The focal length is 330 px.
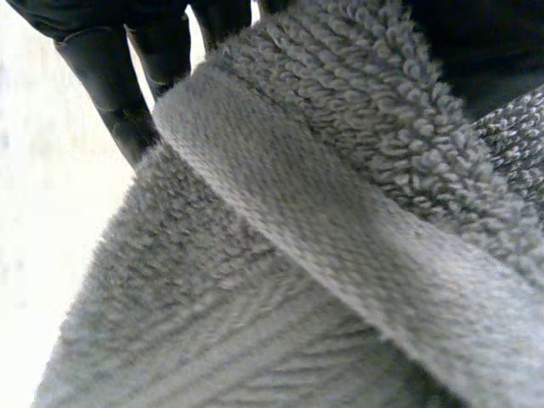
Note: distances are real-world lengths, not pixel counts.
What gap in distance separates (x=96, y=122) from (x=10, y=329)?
340 mm

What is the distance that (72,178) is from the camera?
54.8 cm

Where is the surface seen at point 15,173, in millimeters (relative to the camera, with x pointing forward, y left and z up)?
(528, 411, 53)

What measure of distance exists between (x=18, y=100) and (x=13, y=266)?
266 mm

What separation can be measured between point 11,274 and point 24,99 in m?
0.283

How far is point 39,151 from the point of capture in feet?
1.756

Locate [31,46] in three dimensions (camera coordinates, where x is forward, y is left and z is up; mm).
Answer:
(526, 383, 256)

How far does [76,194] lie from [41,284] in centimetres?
15.8

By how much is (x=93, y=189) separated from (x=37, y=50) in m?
0.235

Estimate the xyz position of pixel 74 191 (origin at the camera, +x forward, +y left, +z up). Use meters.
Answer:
(0.550, 0.329, 0.025)

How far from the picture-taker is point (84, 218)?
1.824 ft

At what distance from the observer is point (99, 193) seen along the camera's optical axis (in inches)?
22.02

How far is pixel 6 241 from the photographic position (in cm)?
53.0

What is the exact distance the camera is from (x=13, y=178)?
0.528 m

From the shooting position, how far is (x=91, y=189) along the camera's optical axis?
556 mm

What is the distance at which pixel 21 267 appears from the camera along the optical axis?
536mm

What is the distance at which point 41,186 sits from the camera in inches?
21.17

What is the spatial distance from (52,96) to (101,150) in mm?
112
